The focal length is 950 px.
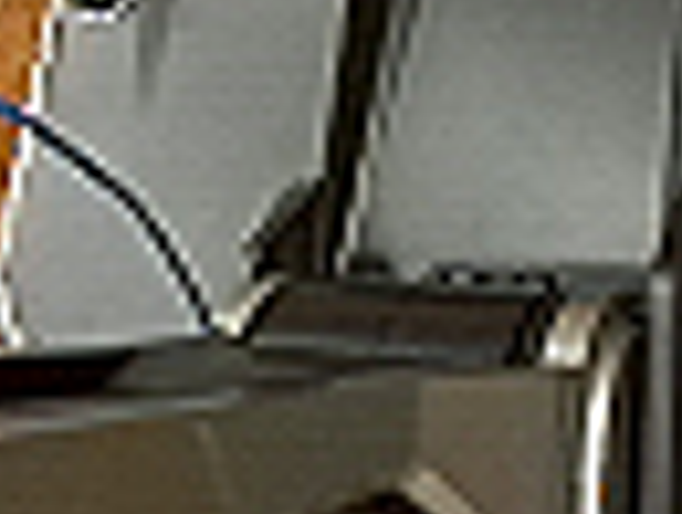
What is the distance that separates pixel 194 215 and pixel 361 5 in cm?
15.3

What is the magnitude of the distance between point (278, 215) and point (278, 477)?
0.996ft

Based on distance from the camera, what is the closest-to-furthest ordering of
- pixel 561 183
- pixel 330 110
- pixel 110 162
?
pixel 561 183
pixel 330 110
pixel 110 162

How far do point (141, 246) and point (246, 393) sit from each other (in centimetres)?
38.3

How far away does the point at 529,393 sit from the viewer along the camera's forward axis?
317 millimetres

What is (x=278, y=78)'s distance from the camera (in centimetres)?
54.5

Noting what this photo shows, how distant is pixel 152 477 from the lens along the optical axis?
0.671 feet

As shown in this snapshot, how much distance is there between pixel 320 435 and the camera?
0.243 m

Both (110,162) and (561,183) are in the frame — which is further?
(110,162)

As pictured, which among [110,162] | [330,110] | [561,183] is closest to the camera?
[561,183]

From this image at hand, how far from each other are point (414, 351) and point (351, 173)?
20.0 centimetres

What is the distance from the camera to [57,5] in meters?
0.637

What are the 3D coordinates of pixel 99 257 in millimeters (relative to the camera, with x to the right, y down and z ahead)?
(-141, -1, 611)

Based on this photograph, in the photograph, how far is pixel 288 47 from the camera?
0.543 metres

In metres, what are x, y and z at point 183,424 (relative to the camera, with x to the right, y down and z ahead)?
(-0.031, 0.035, 0.210)

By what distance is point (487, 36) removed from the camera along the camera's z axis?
0.508 m

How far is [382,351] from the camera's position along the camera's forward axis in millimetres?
353

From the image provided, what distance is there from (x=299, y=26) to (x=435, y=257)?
15.3cm

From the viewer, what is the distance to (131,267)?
0.606 metres

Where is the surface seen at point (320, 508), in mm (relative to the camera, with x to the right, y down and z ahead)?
(-4, 62, 245)

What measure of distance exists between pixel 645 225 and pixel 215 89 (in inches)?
10.47

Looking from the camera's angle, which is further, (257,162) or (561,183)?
(257,162)
